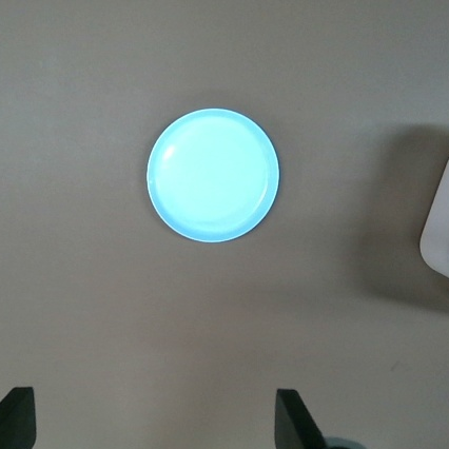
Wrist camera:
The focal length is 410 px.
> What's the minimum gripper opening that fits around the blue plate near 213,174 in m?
Something like 0.186 m.
